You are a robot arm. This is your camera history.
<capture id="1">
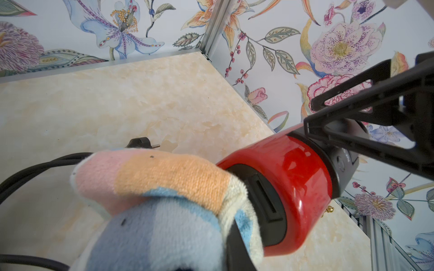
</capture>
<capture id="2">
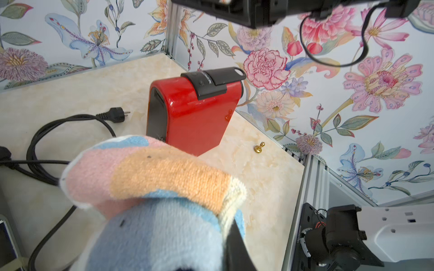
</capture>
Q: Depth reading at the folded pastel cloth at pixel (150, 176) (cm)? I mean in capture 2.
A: 7.4
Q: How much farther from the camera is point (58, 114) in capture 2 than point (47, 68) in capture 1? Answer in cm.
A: 7.3
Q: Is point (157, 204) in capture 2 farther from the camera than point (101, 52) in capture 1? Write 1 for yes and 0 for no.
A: 0
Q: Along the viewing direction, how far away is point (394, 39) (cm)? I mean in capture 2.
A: 35.2
